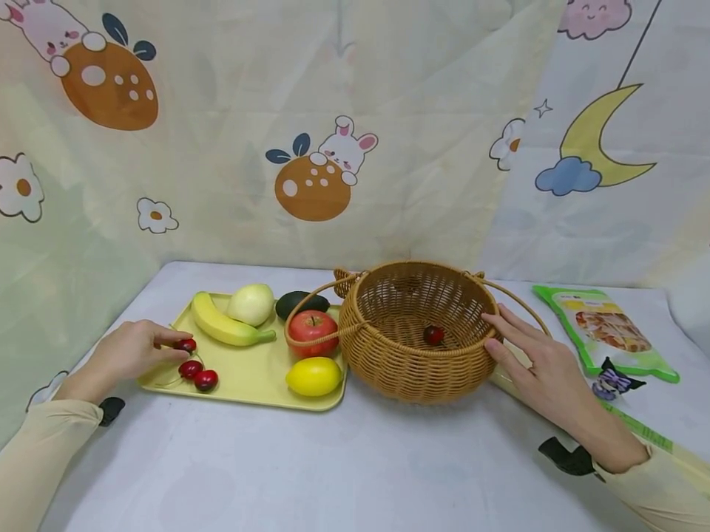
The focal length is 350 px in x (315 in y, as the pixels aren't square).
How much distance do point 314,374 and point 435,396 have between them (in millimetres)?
164

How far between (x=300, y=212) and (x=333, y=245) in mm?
102

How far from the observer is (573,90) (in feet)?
1.67

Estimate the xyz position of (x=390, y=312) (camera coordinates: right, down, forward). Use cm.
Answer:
(6.3, 9.3, 62.5)

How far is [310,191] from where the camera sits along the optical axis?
1.986 feet

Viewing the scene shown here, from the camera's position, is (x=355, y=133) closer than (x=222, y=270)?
Yes

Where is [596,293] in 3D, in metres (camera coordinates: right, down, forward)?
(0.467, 0.060, 0.673)

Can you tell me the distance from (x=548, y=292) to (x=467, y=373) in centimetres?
35.8

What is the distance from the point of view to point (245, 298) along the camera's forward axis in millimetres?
575

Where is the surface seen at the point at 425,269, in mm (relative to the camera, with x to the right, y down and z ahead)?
(118, 7, 576)

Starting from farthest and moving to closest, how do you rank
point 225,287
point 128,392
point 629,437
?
point 225,287
point 128,392
point 629,437

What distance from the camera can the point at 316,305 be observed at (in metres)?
0.59

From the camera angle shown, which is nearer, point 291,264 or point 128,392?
point 128,392

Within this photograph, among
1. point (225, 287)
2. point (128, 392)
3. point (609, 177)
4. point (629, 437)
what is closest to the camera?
point (629, 437)

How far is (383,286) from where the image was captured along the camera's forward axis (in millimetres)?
605

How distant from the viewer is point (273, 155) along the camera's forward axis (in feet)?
1.84

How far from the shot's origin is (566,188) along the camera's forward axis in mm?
609

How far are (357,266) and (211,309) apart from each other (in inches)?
11.87

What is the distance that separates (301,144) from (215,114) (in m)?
0.14

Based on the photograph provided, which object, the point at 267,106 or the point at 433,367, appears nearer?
the point at 433,367

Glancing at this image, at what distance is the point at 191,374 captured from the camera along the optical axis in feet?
1.61

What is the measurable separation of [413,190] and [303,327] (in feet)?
1.04

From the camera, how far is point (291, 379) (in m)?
0.48
